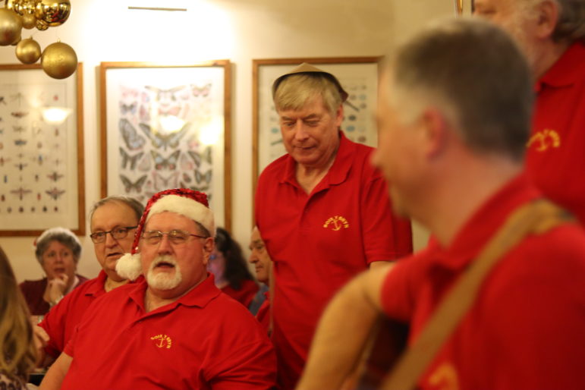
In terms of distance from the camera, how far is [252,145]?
463 cm

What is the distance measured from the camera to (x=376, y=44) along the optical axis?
4.54 m

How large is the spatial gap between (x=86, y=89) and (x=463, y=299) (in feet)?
14.2

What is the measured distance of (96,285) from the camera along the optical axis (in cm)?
286

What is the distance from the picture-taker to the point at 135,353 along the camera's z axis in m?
2.24

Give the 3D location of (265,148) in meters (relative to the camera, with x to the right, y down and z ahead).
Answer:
(-0.19, -0.32, 4.62)

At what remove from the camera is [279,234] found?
2387 mm

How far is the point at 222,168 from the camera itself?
4.66 metres

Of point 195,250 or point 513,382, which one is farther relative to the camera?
point 195,250

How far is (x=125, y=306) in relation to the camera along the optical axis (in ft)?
8.02

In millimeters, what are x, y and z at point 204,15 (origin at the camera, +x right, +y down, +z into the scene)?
(-602, -1227, 4664)

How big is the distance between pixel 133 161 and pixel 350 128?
4.94ft

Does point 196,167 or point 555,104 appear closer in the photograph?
point 555,104

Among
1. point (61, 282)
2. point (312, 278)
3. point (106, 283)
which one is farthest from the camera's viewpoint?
point (61, 282)

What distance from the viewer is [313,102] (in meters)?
2.36

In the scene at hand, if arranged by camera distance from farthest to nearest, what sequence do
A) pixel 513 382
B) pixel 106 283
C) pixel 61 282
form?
1. pixel 61 282
2. pixel 106 283
3. pixel 513 382

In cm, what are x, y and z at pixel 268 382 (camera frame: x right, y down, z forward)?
(-8, 60, 219)

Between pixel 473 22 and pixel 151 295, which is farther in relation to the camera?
pixel 151 295

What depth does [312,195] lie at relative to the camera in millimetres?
2336

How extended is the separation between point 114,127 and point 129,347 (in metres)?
2.73

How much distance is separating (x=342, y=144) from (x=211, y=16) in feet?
8.45

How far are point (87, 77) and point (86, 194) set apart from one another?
32.0 inches

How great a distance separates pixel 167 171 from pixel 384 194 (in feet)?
8.84
